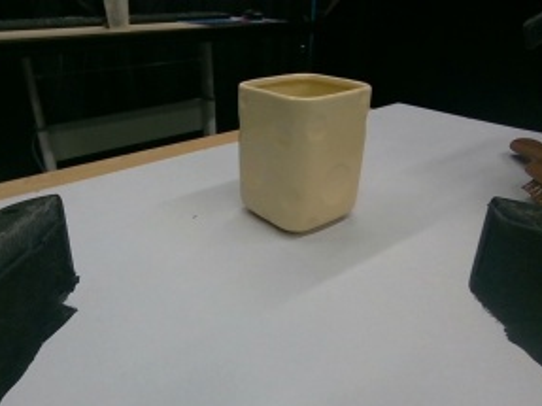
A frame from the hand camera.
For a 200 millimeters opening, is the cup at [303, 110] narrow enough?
yep
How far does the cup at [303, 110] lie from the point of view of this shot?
I'd say 277 millimeters.
